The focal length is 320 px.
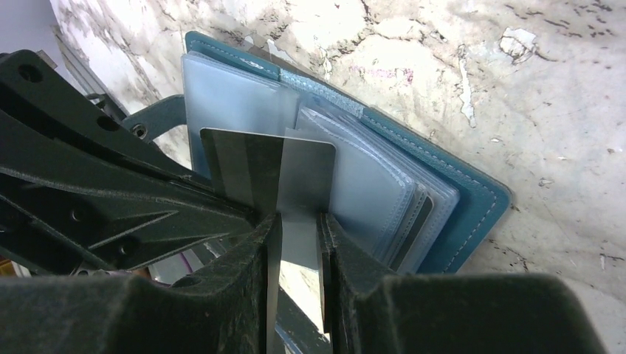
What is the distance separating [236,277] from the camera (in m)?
0.07

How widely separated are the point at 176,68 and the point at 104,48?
18.4cm

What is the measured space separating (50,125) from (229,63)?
7.9 cm

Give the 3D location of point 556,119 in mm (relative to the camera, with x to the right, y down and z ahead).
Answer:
(61, -15, 80)

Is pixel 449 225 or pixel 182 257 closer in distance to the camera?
pixel 449 225

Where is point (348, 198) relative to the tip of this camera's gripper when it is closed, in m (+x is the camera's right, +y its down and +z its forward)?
(0.020, -0.010, -0.020)

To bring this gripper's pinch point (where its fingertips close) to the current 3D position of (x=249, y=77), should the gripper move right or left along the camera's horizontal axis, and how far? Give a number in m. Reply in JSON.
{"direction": "left", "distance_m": 0.022}

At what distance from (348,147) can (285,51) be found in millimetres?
57

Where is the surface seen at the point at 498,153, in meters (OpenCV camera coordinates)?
(0.054, -0.007, 0.093)

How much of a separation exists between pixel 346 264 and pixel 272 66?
0.298ft

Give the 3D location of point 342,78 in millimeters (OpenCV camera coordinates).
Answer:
(10, -39, 125)

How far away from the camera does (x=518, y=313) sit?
3.1 centimetres

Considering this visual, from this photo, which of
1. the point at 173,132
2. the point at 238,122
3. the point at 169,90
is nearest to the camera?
the point at 238,122

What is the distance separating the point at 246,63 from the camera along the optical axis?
0.14m

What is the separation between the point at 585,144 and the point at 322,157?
8.1 centimetres

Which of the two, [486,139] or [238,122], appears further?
[238,122]

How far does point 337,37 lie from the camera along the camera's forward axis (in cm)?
11.9

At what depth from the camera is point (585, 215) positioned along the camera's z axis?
0.275ft

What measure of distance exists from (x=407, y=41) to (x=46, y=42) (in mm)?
646

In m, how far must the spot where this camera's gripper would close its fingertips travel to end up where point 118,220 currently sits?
0.09

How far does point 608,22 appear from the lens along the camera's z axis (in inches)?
2.64

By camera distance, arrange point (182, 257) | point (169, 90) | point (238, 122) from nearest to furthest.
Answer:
point (238, 122) < point (169, 90) < point (182, 257)

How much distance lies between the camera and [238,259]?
0.09m

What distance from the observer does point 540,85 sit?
0.08m

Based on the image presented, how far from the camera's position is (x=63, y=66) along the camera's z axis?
0.54m

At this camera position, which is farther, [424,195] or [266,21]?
[266,21]

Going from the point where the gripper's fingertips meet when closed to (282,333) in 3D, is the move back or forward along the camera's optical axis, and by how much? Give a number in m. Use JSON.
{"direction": "forward", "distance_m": 0.139}
